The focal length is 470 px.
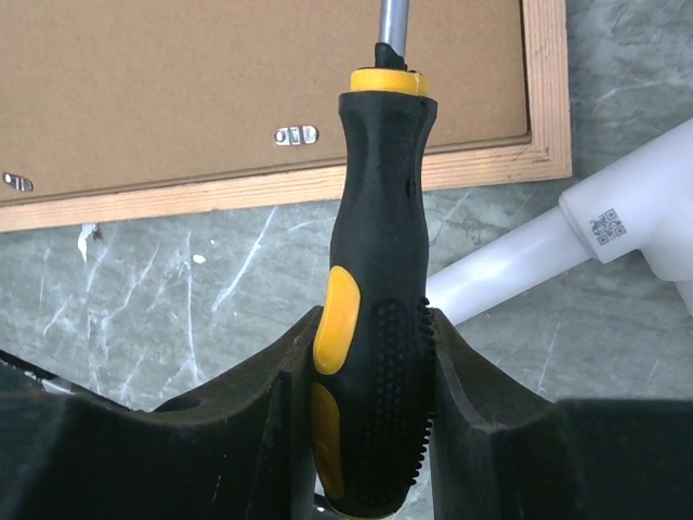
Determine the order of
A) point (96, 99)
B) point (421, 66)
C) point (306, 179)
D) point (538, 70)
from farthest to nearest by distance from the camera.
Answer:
point (96, 99) → point (306, 179) → point (421, 66) → point (538, 70)

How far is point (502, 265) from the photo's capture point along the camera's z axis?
0.191 metres

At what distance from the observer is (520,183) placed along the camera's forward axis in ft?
0.663

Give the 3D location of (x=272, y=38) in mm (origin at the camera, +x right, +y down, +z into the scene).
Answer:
(-33, -101, 217)

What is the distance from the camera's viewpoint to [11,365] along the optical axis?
385 mm

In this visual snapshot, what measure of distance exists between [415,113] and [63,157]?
0.258 m

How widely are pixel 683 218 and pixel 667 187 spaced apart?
1.2cm

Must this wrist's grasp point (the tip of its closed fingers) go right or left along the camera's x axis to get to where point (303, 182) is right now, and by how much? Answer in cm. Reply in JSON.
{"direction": "left", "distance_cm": 2.9}

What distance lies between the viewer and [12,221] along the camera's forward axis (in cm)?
30.4

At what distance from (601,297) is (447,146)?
9.8 cm

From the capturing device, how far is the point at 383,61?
0.099 meters

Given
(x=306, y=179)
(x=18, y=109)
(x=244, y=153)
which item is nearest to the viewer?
(x=306, y=179)

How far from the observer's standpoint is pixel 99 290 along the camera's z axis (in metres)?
0.324

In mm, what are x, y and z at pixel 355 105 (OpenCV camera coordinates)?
(2, -32, 98)

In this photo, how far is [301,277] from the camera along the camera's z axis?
0.856ft

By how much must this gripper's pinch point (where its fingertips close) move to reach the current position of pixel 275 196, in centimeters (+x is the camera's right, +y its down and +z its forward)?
(-4.3, -4.8, 7.9)

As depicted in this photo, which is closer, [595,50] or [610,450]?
[610,450]

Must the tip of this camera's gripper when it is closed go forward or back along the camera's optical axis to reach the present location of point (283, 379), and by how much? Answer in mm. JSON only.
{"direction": "back", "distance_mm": 60}

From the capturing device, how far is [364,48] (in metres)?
0.204

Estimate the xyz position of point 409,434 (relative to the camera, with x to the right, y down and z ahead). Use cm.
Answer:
(1.5, 4.0, 10.7)

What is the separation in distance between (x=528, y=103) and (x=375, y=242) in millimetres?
116

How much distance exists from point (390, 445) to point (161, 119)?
21.3cm

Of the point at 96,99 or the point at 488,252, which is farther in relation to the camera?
the point at 96,99

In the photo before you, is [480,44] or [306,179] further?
[306,179]

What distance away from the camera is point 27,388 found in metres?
0.386

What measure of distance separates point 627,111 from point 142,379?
1.079 feet

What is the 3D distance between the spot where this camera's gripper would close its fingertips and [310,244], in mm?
110
